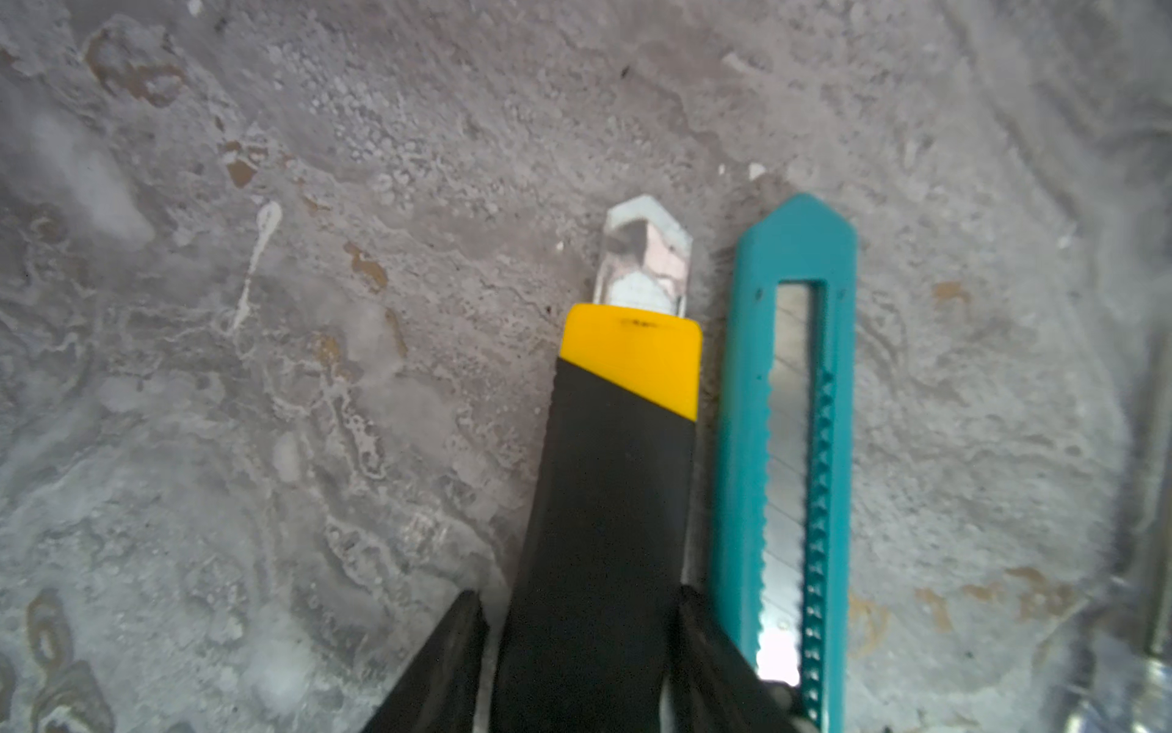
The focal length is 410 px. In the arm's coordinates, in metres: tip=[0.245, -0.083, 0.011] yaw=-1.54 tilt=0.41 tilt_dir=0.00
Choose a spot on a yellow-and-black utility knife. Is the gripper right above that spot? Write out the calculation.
Yellow-and-black utility knife: pixel (611, 482)
Where the gripper would land: (570, 616)
Error right in the image ≈ 0.009 m
Error up in the image ≈ 0.032 m
Image right, in the arm's axes = (cos(yaw), sin(yaw)) = (cos(-1.54), sin(-1.54)) = (0.031, -1.000)
Image up, in the arm's axes = (-sin(yaw), cos(yaw)) = (1.000, 0.031)
Move = error right × image right + error up × image up = 0.009 × (0.031, -1.000) + 0.032 × (1.000, 0.031) = (0.032, -0.008) m
Target = tip + move = (0.245, -0.083) + (0.032, -0.008) = (0.277, -0.091) m
Length of the move = √(0.032² + (-0.008)²) = 0.033 m
Lined up (within 0.02 m)? 0.033 ≥ 0.02, so no
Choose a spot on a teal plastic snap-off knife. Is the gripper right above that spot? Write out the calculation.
Teal plastic snap-off knife: pixel (787, 412)
Where the gripper would land: (570, 616)
Error right in the image ≈ 0.050 m
Error up in the image ≈ 0.043 m
Image right, in the arm's axes = (cos(yaw), sin(yaw)) = (cos(-1.54), sin(-1.54)) = (0.031, -1.000)
Image up, in the arm's axes = (-sin(yaw), cos(yaw)) = (1.000, 0.031)
Move = error right × image right + error up × image up = 0.050 × (0.031, -1.000) + 0.043 × (1.000, 0.031) = (0.045, -0.049) m
Target = tip + move = (0.245, -0.083) + (0.045, -0.049) = (0.290, -0.132) m
Length of the move = √(0.045² + (-0.049)²) = 0.067 m
Lined up (within 0.02 m)? 0.067 ≥ 0.02, so no
